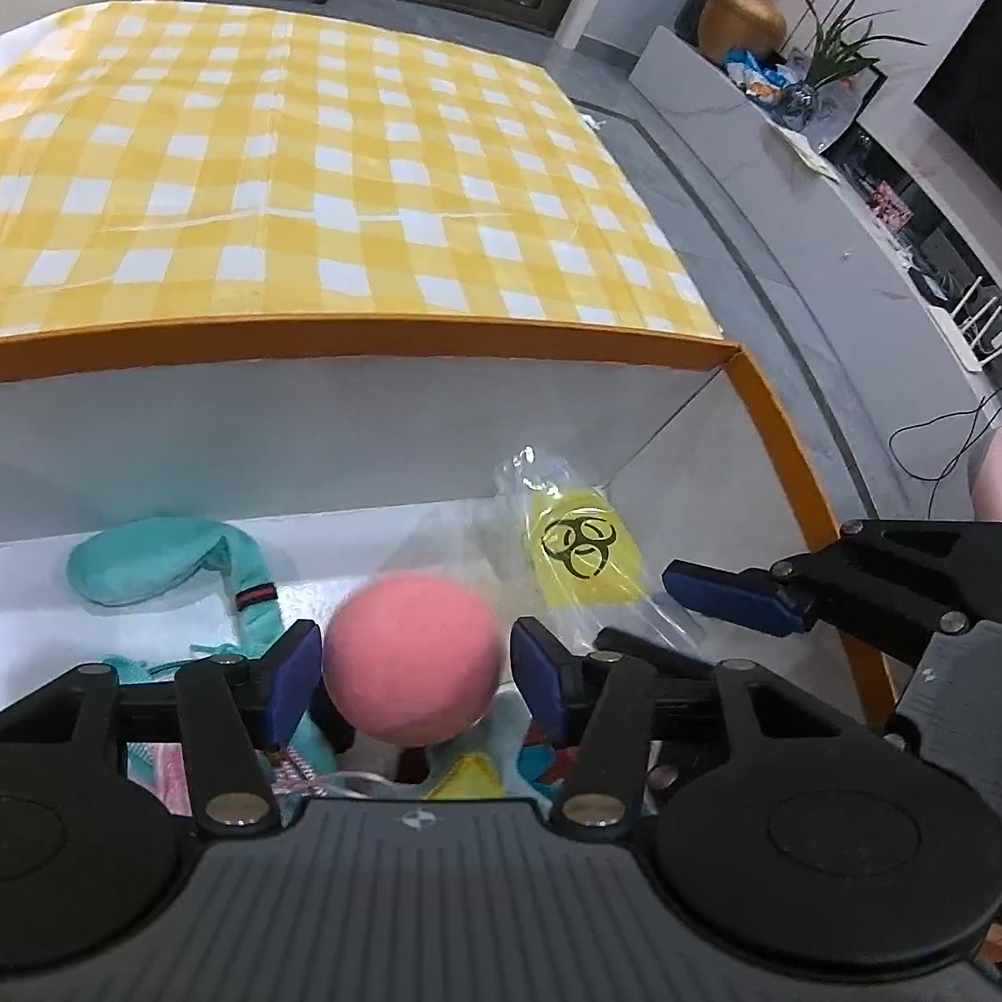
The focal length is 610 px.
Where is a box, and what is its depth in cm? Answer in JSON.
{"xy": [285, 336], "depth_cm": 15.0}
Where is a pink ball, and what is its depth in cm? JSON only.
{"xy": [411, 657], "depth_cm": 13.5}
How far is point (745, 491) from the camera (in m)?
0.213
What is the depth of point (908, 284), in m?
1.069
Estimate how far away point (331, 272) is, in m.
0.315
